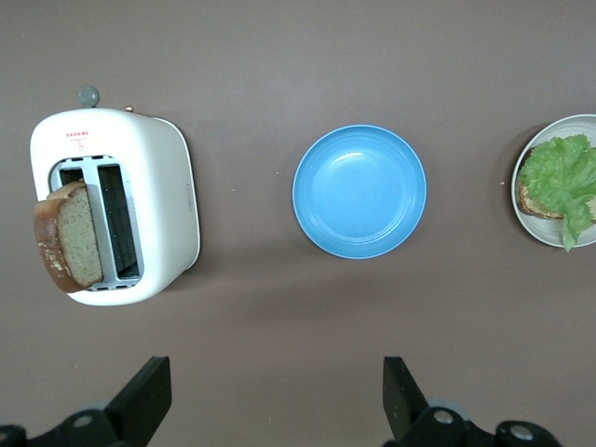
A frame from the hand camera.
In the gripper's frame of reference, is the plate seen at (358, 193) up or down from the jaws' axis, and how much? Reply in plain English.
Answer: For the arm to point straight at the plate seen at (358, 193), its up/down shift in the end effector's frame is 3.2 in up.
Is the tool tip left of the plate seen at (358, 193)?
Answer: yep
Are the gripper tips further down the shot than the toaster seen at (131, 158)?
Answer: Yep.
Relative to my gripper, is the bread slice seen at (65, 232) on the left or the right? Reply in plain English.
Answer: Left, no doubt.
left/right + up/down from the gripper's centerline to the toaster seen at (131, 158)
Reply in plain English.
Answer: 6.8 in left and 4.6 in up in the tool frame.
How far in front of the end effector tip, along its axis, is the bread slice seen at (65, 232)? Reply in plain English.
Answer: The bread slice seen at (65, 232) is 7.3 in ahead.
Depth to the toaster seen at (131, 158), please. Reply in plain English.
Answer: I'd estimate 15.2 in.
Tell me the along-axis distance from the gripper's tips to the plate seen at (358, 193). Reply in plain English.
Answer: About 15.5 in.
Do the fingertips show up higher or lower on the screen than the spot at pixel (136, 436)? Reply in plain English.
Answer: In the picture, the fingertips appear higher than the spot at pixel (136, 436).
